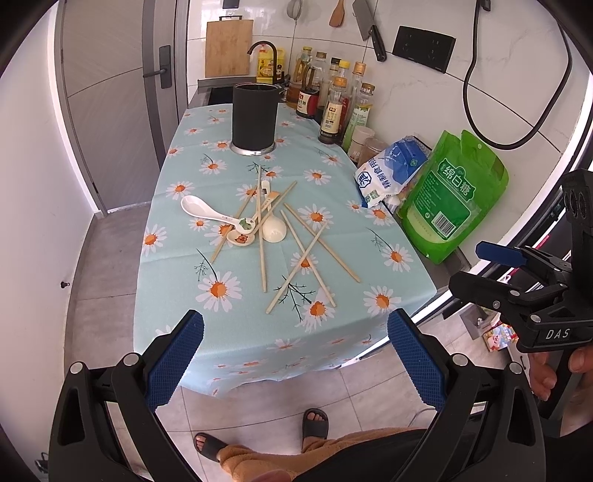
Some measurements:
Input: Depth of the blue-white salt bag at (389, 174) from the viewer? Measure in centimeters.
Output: Estimated at 43.1 centimeters.
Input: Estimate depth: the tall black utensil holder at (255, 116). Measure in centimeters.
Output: Approximately 44.0 centimeters.
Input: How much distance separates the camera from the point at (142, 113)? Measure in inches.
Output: Depth: 38.8 inches.
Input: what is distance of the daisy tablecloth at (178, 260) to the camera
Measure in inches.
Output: Looks like 12.2 inches.
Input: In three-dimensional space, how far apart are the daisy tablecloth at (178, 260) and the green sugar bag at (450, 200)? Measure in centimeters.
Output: ~44.7 centimeters
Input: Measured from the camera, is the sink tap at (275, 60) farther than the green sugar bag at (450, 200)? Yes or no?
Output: Yes
